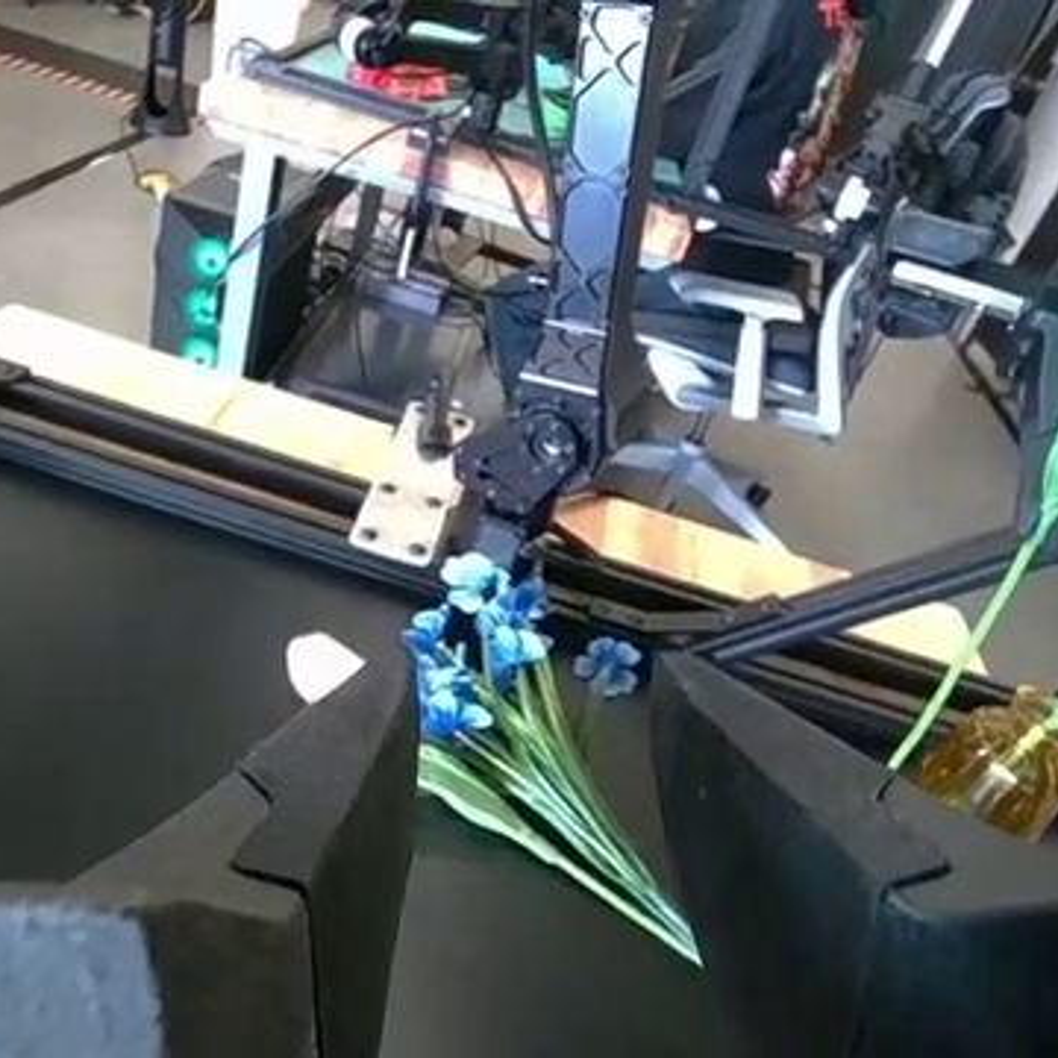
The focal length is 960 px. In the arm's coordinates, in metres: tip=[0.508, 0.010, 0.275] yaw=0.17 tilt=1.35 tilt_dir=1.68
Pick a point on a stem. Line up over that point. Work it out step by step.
Stem: at (1030, 545)
Going straight down, the gripper lands: below the image
Gap right in the image ≈ 0.224 m
Gap up in the image ≈ 0.212 m
Image right, in the arm's axes = (cos(yaw), sin(yaw)) = (cos(0.17), sin(0.17)) = (0.986, 0.169)
Image up, in the arm's axes = (-sin(yaw), cos(yaw)) = (-0.169, 0.986)
Move = gap right × image right + gap up × image up = 0.224 × (0.986, 0.169) + 0.212 × (-0.169, 0.986) = (0.185, 0.247) m
Target = tip + move = (0.508, 0.010) + (0.185, 0.247) = (0.693, 0.257) m
Distance to move = √(0.185² + 0.247²) = 0.309 m
Lined up before moving (within 0.02 m)? 0.309 ≥ 0.02, so no
